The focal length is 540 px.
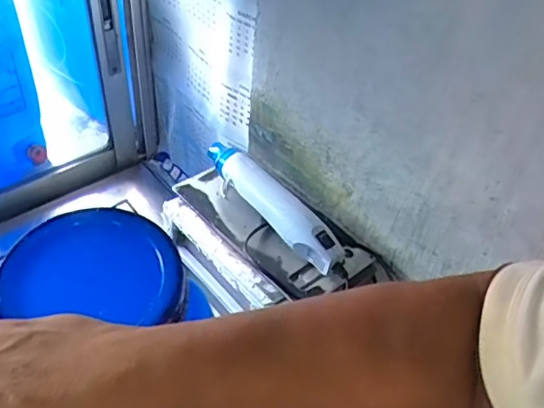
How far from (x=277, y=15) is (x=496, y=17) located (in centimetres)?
27.3

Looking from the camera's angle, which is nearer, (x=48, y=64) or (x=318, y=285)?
(x=318, y=285)

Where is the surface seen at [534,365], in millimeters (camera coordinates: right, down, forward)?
(131, 80, 269)

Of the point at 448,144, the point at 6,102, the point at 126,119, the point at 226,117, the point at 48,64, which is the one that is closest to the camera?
the point at 448,144

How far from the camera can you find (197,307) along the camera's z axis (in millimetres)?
402

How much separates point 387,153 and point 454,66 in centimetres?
13.0

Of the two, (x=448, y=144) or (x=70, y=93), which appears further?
(x=70, y=93)

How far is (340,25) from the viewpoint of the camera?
20.41 inches

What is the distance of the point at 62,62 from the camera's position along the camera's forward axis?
3.512 ft

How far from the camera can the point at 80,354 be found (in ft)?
0.957

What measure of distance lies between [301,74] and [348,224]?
183 millimetres

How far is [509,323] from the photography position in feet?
0.931

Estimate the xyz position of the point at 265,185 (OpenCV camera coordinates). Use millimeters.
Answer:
(-7, -22, 638)

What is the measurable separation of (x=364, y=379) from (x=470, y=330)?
67 millimetres

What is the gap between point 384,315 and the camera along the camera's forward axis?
311 mm

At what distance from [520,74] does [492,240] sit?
16.3 cm

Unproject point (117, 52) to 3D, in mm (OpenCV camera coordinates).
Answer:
(-257, -252, 899)

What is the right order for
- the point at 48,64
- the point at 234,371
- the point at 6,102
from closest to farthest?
the point at 234,371, the point at 6,102, the point at 48,64

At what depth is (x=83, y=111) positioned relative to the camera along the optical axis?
1130 mm

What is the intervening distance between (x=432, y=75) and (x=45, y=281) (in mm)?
339

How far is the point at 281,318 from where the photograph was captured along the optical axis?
1.031 ft

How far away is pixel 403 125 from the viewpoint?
1.660 ft
